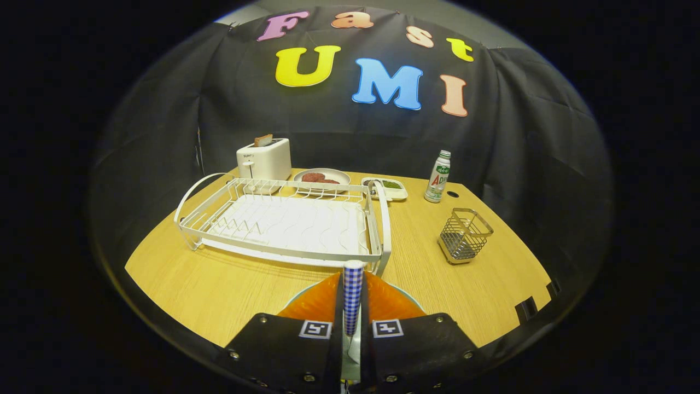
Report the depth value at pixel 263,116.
67.6cm.
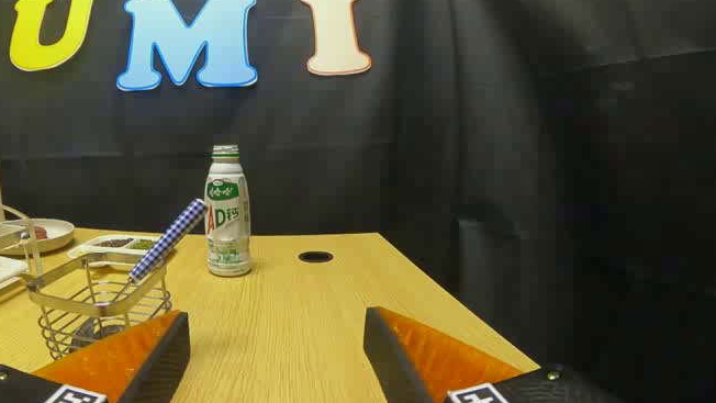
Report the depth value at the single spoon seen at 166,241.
23.4cm.
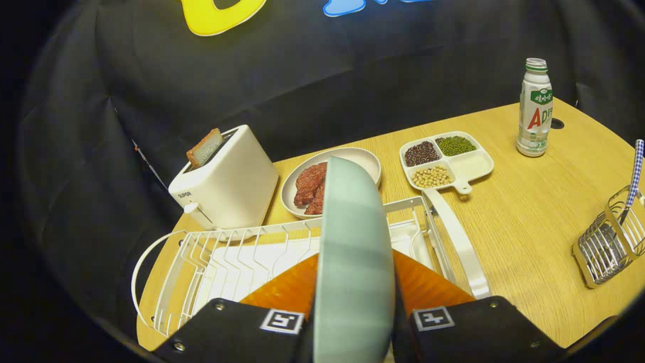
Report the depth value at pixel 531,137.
28.1cm.
